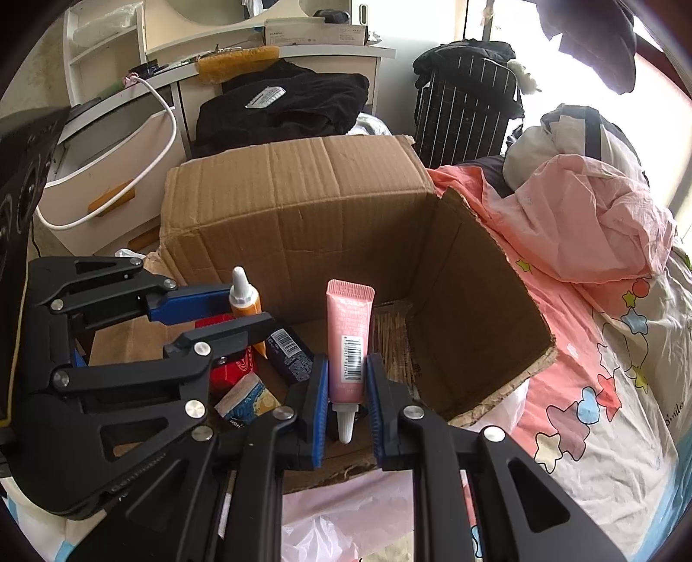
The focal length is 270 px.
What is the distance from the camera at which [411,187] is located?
20.4 cm

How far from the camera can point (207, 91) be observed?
31.1cm

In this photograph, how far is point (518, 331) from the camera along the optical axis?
6.28 inches

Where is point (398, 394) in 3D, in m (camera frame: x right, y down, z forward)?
(0.019, 0.036, 0.092)

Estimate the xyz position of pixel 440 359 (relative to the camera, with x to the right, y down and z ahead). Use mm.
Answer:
(100, 68, 265)

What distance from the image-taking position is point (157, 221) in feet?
1.425

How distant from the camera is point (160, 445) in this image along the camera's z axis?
0.057 metres

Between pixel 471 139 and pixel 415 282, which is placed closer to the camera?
pixel 415 282

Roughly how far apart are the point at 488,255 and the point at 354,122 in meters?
0.276

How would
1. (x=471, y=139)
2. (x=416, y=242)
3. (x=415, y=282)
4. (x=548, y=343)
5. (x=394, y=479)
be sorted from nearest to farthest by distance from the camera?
(x=548, y=343)
(x=394, y=479)
(x=416, y=242)
(x=415, y=282)
(x=471, y=139)

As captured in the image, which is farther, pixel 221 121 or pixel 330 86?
pixel 330 86

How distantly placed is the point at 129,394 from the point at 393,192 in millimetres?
212

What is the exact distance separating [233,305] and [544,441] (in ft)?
1.143

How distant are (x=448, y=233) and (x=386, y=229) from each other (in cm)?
5.4

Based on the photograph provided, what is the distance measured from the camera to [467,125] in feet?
2.084

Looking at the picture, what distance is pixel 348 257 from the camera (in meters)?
0.238

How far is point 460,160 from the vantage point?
2.399 ft

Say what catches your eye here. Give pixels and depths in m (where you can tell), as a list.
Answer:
- dark small box (290, 350): 0.245 m
- pink tube (349, 342): 0.118 m
- pink sheet (597, 225)
- orange tube (245, 301): 0.121 m
- cable (174, 130)
